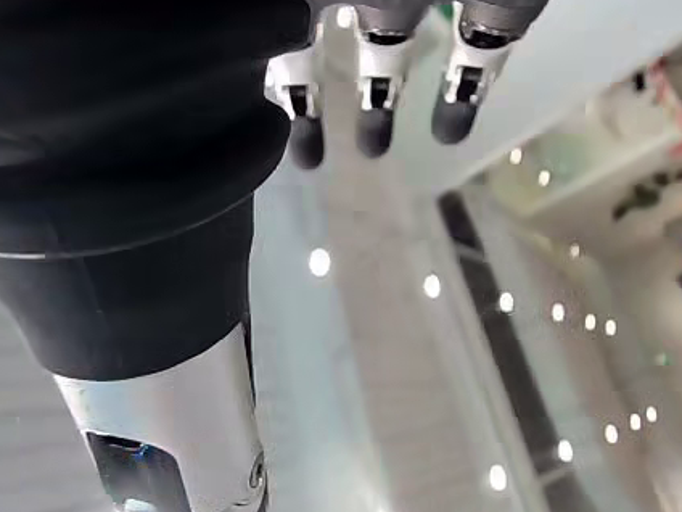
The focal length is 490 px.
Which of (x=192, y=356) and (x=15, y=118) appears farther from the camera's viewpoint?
(x=192, y=356)

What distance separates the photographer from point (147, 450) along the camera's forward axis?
7.5cm

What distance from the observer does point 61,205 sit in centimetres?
4.9

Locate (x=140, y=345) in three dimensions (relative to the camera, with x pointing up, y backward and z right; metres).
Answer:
(-0.011, -0.065, -0.026)

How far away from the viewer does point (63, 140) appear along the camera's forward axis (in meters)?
0.048

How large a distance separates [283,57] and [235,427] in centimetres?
9.5

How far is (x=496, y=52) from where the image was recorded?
15.9 cm

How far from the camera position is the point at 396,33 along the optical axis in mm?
109

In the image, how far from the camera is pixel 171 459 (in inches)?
3.02

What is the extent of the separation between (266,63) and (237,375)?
4.9cm

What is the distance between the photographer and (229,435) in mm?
82

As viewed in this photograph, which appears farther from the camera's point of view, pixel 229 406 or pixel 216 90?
pixel 229 406

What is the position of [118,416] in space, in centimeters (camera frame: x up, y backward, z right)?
(-2.2, -7.1, -3.1)

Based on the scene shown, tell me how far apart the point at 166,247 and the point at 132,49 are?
23 millimetres

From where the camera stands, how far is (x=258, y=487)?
96 mm

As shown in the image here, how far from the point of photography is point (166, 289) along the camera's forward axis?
0.204 feet

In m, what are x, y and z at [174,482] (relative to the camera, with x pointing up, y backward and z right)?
(-0.035, -0.079, -0.026)

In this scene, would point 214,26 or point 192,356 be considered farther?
point 192,356
